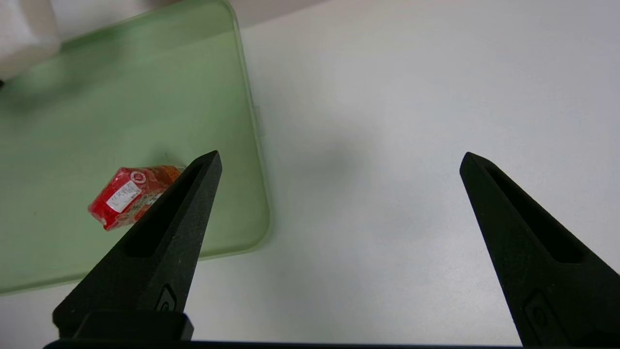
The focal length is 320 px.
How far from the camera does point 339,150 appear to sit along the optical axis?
30.4 cm

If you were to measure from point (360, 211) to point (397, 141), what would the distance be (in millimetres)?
74

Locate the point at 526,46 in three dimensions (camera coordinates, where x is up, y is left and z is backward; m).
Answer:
(0.115, -0.190, -0.276)

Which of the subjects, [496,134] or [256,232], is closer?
[496,134]

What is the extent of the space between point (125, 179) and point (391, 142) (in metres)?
0.23

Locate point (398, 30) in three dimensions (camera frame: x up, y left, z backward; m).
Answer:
(0.140, -0.082, -0.299)

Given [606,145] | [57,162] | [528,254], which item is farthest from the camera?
[57,162]

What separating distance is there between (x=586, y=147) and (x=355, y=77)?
20.7cm

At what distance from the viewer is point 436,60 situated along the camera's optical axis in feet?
0.95

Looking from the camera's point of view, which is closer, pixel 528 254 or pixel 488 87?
pixel 528 254

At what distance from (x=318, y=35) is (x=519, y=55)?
0.18 metres

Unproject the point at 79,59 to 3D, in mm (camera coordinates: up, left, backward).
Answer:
(137, 273, -364)

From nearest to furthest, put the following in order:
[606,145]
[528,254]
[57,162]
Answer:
[528,254] < [606,145] < [57,162]

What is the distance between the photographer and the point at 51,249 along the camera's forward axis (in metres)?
0.36

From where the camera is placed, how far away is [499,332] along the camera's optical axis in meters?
0.27

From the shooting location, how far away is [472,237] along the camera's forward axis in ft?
0.91

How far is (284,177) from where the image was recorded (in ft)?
1.03

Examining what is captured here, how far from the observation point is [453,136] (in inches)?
11.21

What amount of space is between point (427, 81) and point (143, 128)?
11.82 inches

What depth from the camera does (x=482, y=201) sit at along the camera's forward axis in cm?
10.0

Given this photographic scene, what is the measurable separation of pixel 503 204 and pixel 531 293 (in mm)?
24

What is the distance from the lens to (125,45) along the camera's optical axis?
0.35 m
